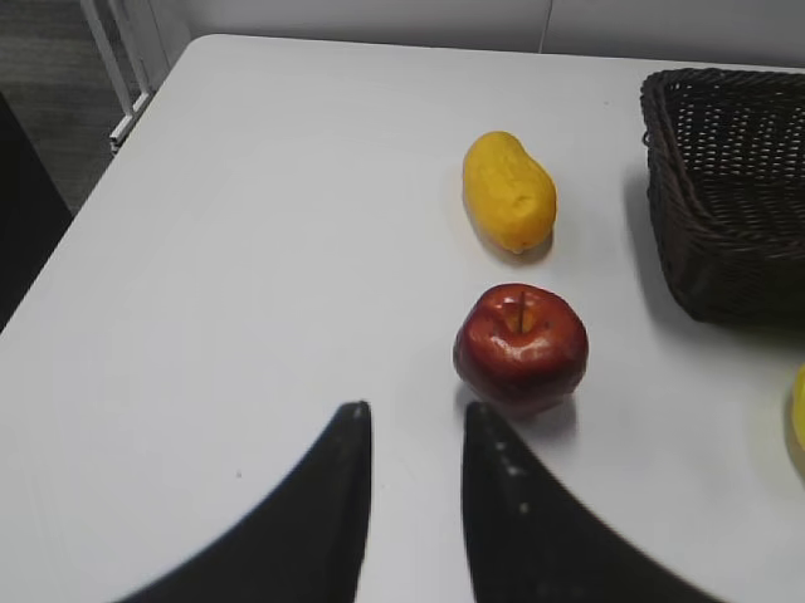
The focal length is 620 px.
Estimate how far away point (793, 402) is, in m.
0.353
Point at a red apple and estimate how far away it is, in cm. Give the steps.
Location: (521, 348)
Opposite edges: (470, 314), (576, 385)
Apparent size = √((576 − 470)² + (385 − 314)²) = 128 px
Physical size ≈ 6.7 cm
Distance = focal length × physical size ÷ apparent size = 620 × 6.7 ÷ 128 = 32.5 cm
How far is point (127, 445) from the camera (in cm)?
35.4
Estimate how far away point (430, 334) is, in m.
0.403
